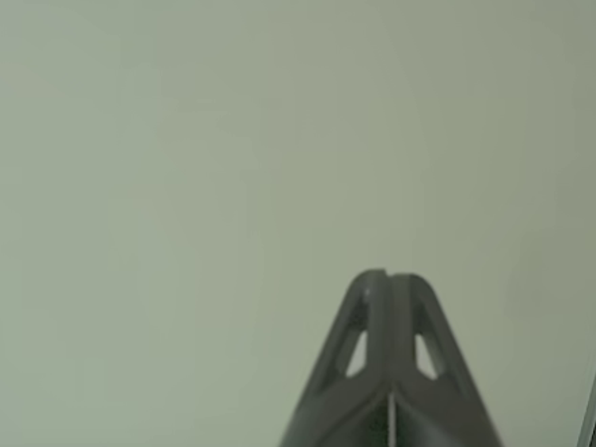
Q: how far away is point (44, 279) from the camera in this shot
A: Looks like 77.8 centimetres.
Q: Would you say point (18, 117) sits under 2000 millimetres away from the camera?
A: Yes
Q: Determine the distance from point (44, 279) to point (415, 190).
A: Straight line: 43.1 centimetres.
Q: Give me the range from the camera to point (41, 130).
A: 69.8 centimetres from the camera.
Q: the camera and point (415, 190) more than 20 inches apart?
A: Yes
